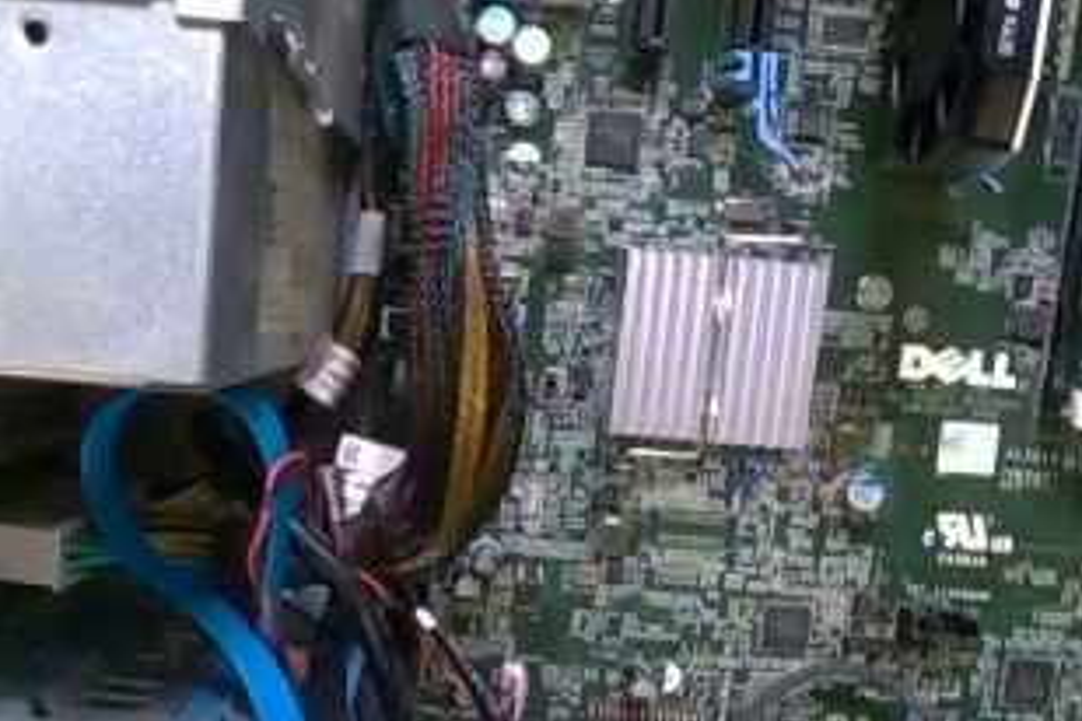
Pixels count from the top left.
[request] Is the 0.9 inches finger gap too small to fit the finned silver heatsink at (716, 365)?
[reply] Yes
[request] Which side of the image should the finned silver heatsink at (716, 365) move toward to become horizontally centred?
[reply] Left
